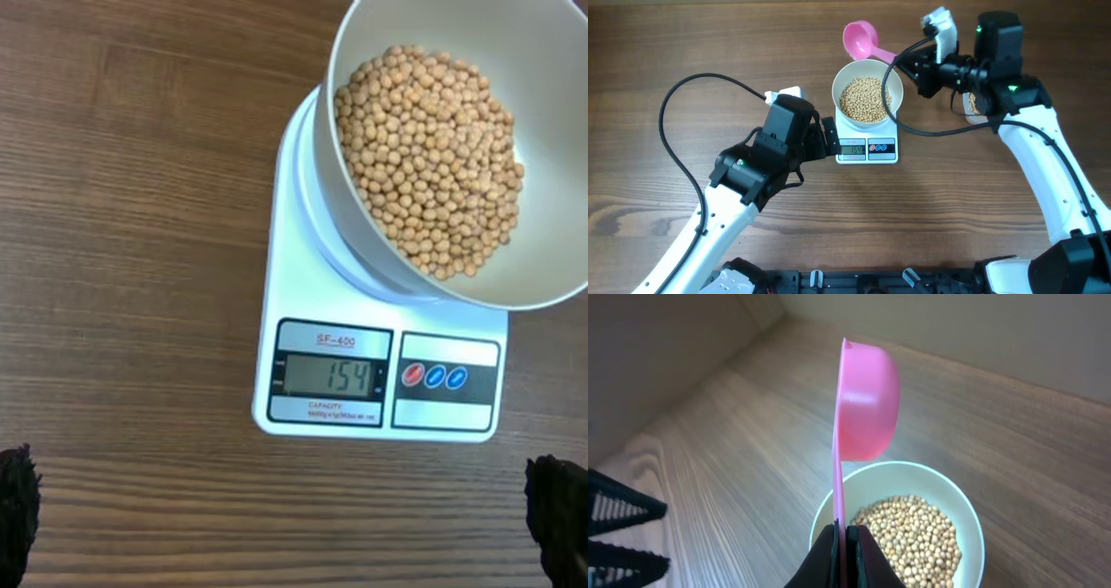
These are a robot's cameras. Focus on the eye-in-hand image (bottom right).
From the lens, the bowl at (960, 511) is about 26.4cm away.
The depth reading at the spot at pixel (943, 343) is 49.0cm.
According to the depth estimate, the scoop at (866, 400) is 13.0cm from the camera.
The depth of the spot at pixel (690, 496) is 53.3cm.
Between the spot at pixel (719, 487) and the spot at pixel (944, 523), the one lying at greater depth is the spot at pixel (719, 487).
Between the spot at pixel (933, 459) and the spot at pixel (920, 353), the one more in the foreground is the spot at pixel (933, 459).
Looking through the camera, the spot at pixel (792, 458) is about 49.7cm away.
